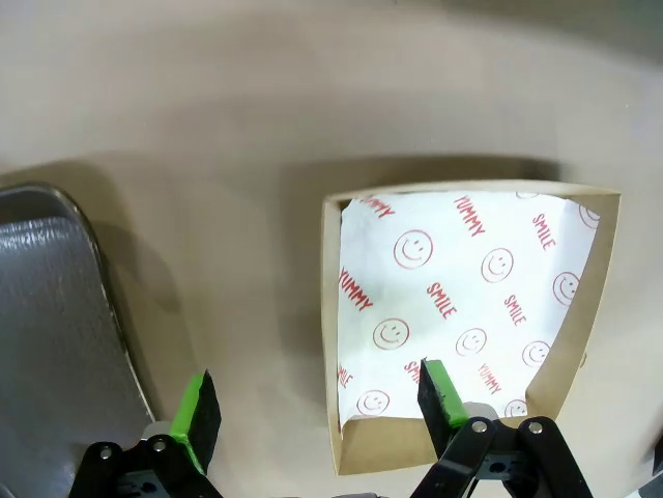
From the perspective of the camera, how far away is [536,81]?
142 millimetres

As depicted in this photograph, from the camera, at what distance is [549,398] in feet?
0.598

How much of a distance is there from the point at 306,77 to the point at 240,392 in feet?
0.507

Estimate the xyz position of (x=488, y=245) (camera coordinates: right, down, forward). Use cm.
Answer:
(7.5, -0.5, 16.3)

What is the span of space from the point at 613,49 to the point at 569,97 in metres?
0.051

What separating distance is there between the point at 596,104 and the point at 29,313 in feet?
1.041

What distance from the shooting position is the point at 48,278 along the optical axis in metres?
0.149

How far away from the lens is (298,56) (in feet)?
0.433

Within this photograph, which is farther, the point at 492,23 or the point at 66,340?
the point at 66,340

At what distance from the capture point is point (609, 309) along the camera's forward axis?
0.195 m

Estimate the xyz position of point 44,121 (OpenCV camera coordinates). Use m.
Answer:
(-0.126, -0.060, 0.127)

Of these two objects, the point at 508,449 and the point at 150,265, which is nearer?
the point at 508,449

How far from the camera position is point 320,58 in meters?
0.133

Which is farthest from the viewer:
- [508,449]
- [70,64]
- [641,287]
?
[641,287]

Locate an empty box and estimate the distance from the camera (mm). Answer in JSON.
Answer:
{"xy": [466, 312], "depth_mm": 176}

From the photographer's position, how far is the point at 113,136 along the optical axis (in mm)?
134

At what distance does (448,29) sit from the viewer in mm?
132

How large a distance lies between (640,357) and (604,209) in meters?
0.187
